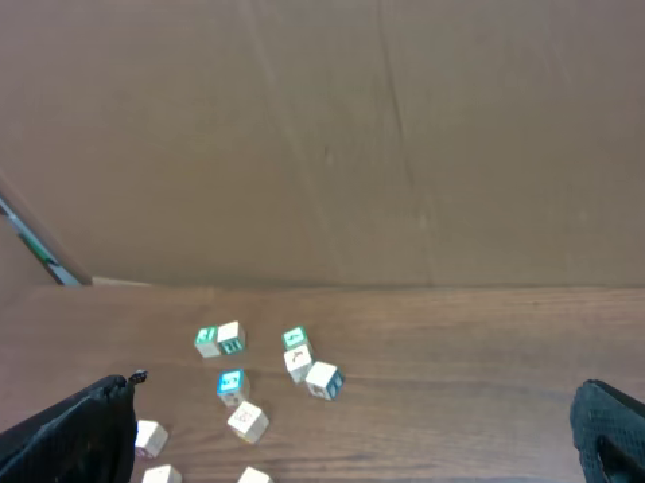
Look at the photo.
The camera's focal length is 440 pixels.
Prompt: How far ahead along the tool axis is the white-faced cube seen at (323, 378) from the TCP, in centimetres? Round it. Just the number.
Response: 33

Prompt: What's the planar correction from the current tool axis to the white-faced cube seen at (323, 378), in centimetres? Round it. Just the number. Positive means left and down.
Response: (5, 29)

